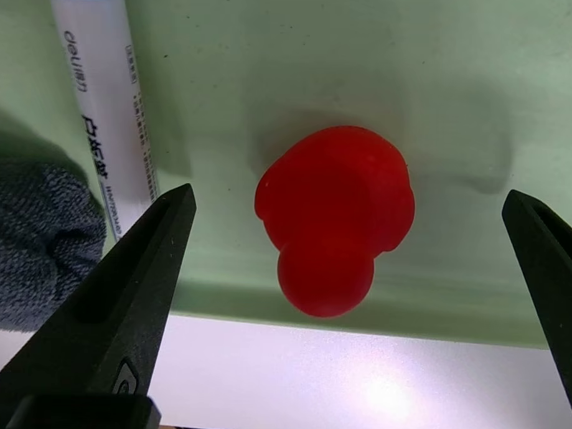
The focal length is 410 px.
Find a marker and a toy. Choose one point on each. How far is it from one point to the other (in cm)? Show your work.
Marker: at (101, 112), depth ≈ 10.4 cm
Toy: at (335, 216), depth ≈ 10.4 cm
Gap across the image ≈ 6.6 cm
Depth gap = 10.4 - 10.4 = 0.0 cm
Total distance = √(gap across the image² + depth gap²) = √(6.6² + 0.0²) = 6.6 cm
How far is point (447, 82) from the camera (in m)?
0.11
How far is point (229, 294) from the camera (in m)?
0.16
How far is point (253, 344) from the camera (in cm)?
19.1
